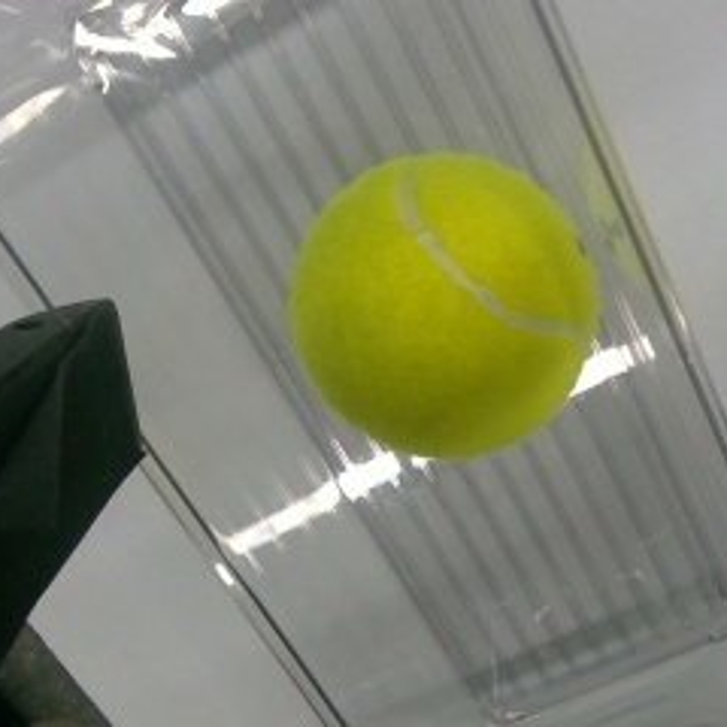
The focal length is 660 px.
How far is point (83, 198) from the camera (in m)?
0.180
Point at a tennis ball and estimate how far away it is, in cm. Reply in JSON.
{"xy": [446, 295], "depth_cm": 11.7}
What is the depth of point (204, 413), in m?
0.197
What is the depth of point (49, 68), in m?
0.170
